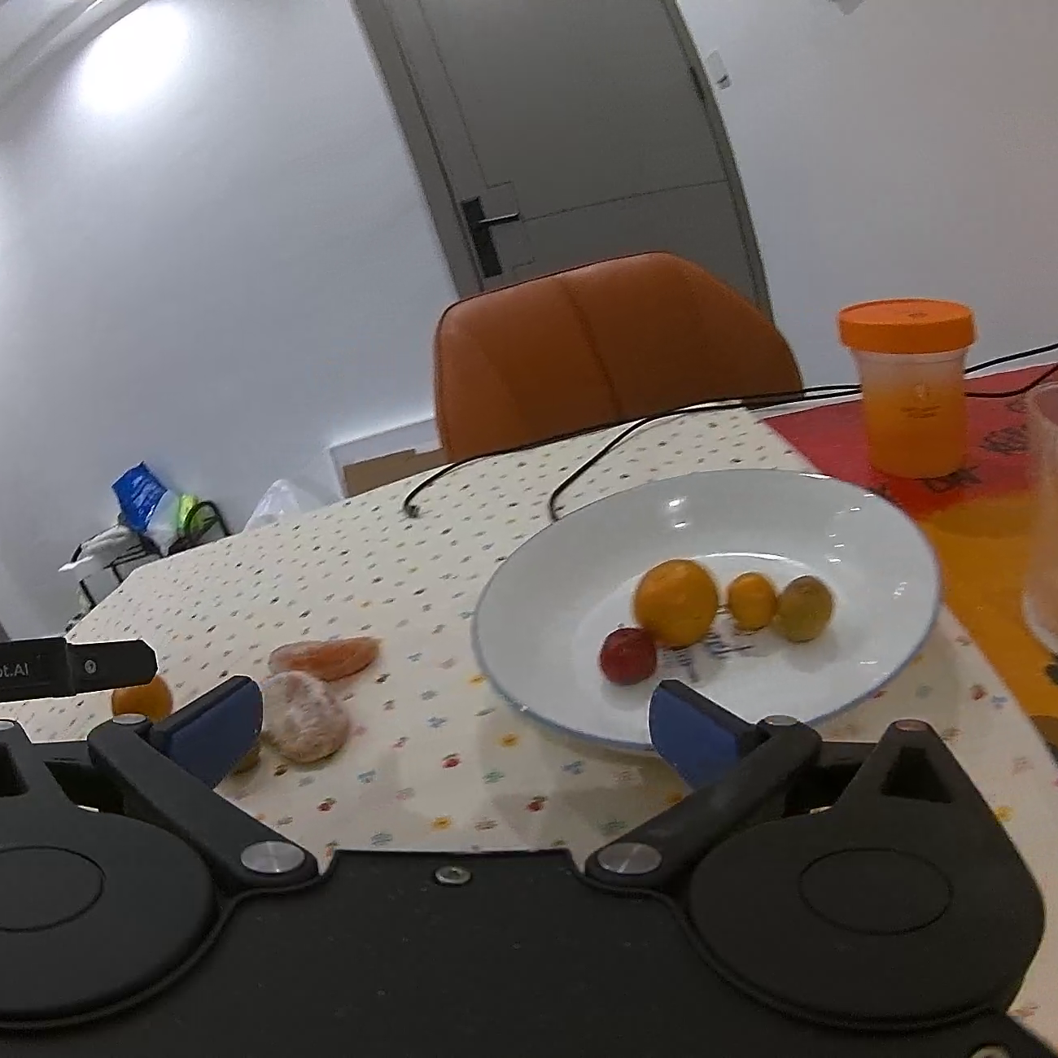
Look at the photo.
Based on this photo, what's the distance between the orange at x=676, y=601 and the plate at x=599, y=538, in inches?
3 inches

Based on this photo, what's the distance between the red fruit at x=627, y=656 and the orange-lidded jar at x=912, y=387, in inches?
10 inches

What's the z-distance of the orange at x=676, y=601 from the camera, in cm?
24 centimeters

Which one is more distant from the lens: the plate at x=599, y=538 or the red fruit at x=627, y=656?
the plate

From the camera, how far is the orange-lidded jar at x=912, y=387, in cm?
29 centimeters

